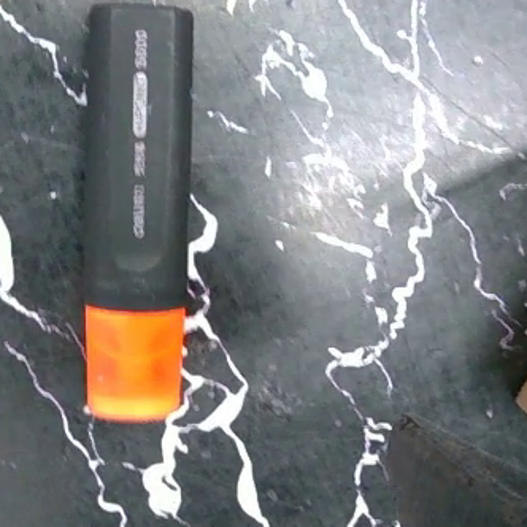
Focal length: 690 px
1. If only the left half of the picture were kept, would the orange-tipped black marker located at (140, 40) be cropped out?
No.
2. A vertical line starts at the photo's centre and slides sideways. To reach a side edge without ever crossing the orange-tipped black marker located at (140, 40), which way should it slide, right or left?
Right.
